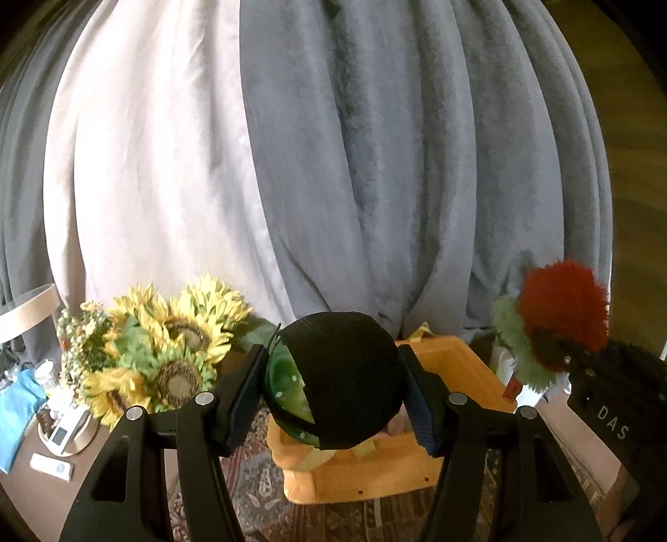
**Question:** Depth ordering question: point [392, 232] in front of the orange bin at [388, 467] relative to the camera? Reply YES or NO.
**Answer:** NO

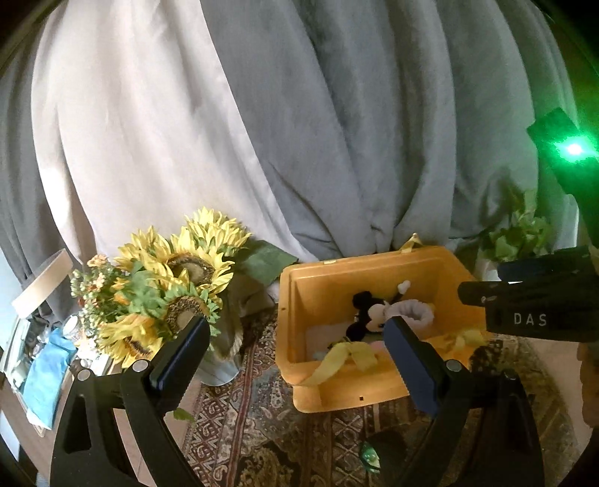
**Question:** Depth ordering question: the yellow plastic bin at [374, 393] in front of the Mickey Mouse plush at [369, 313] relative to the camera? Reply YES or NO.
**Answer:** YES

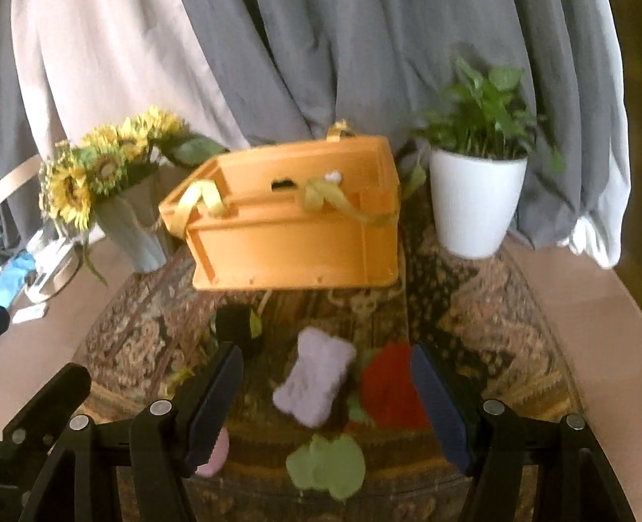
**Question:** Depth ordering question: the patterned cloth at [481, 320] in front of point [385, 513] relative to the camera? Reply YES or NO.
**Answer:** NO

